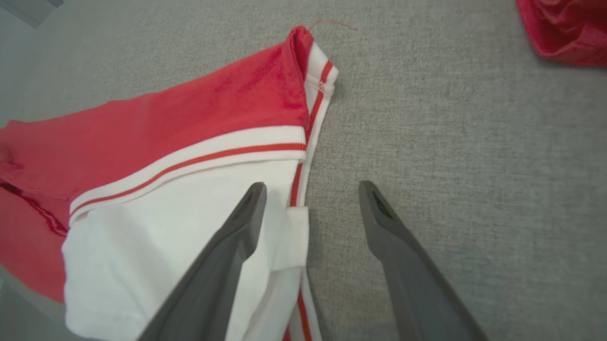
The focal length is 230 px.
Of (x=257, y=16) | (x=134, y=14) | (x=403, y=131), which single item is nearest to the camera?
(x=403, y=131)

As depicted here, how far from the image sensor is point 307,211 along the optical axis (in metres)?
0.108

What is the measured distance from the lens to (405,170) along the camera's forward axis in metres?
0.102

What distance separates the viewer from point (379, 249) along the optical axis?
80mm

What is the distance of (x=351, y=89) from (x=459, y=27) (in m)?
0.059

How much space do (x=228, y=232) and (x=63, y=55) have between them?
0.373 m

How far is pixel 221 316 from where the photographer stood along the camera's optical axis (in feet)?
0.207

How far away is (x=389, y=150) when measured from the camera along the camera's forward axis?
4.19 inches

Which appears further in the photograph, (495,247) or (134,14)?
(134,14)

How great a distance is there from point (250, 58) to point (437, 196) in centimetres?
11.4

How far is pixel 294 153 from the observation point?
11.3cm

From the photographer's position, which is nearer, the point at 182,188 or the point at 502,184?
the point at 502,184

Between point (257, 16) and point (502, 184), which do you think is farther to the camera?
point (257, 16)

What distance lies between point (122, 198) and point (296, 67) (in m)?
0.133

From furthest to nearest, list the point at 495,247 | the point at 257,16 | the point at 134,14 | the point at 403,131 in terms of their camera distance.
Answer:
the point at 134,14, the point at 257,16, the point at 403,131, the point at 495,247

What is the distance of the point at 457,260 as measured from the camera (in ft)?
0.290

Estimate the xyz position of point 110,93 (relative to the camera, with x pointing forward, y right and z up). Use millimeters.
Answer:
(197, -165, 65)

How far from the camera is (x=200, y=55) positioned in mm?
168

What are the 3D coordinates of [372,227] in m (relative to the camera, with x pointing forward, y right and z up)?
(0.082, 0.025, -0.021)

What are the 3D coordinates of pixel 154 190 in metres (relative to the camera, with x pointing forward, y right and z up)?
(0.137, -0.087, -0.013)

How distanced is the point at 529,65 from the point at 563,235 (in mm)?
71

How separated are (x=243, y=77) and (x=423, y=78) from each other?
0.091 m

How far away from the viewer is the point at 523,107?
3.66 inches
